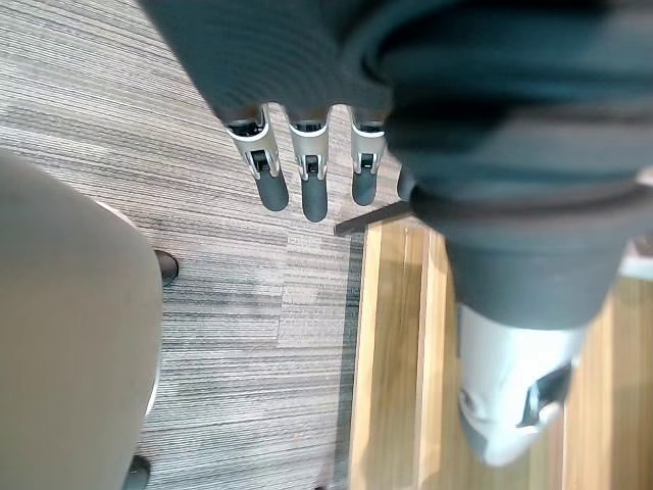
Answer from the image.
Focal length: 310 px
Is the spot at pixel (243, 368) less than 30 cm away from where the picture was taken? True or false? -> False
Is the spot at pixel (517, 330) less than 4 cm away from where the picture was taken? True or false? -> False
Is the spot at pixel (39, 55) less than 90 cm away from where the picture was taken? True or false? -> True
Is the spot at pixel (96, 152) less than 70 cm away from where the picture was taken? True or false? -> True
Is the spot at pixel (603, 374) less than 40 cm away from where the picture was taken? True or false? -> True
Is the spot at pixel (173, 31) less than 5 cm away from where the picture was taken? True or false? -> False
